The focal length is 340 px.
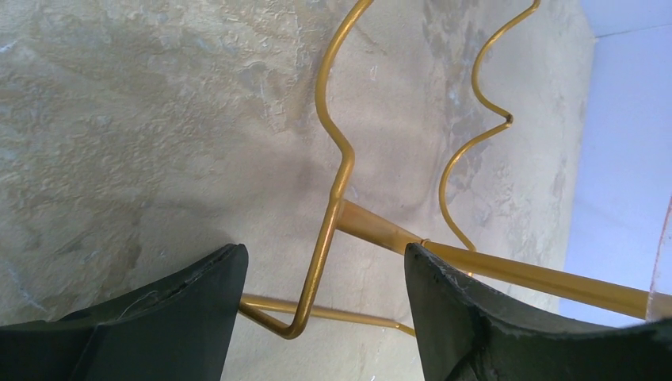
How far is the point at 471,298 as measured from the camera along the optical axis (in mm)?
85

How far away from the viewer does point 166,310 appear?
80 millimetres

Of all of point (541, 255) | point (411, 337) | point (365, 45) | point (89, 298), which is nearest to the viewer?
point (89, 298)

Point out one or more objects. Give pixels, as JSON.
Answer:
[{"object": "wine glass rack", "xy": [381, 230]}]

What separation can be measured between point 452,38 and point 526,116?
0.212 metres

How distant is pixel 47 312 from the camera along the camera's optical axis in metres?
0.107

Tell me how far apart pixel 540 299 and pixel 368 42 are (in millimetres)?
567

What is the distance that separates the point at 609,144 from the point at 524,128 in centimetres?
40.7

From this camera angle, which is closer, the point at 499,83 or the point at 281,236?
the point at 281,236

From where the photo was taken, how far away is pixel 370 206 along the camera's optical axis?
218mm

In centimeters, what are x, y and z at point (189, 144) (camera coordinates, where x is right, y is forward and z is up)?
(-5.9, 13.3, 1.9)

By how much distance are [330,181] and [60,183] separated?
118 mm

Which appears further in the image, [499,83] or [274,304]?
[499,83]

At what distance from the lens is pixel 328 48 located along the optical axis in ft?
0.585

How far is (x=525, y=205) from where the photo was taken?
460mm

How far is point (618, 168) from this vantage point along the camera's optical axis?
669 millimetres

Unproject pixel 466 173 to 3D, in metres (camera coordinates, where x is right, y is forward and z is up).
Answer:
(0.116, 0.315, 0.019)

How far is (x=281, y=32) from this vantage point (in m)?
0.157
